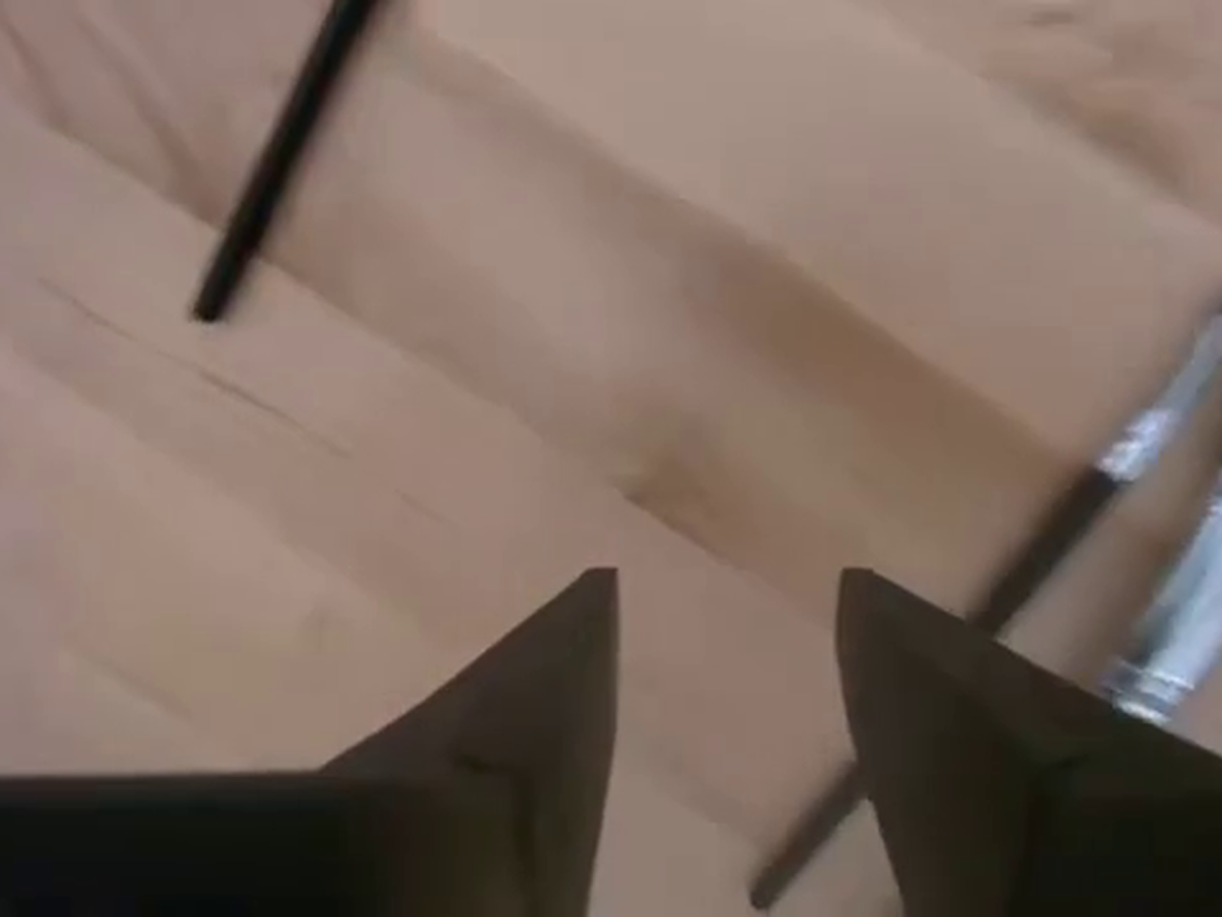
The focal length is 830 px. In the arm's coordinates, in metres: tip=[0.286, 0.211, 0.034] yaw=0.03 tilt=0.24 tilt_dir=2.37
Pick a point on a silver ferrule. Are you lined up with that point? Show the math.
Silver ferrule: at (1195, 604)
Going straight down, the gripper lands at: (755, 517)
Error right in the image ≈ 0.079 m
Error up in the image ≈ -0.013 m
Image right, in the arm's axes = (cos(yaw), sin(yaw)) = (cos(0.03), sin(0.03)) = (1.000, 0.030)
Image up, in the arm's axes = (-sin(yaw), cos(yaw)) = (-0.030, 1.000)
Move = error right * image right + error up * image up = 0.079 * (1.000, 0.030) + (-0.013) * (-0.030, 1.000) = (0.079, -0.011) m
New position = tip + move = (0.286, 0.211) + (0.079, -0.011) = (0.365, 0.200) m
Length of the move = sqrt(0.079^2 + (-0.011)^2) = 0.080 m
Lined up (within 0.02 m)? 0.080 >= 0.02, so no
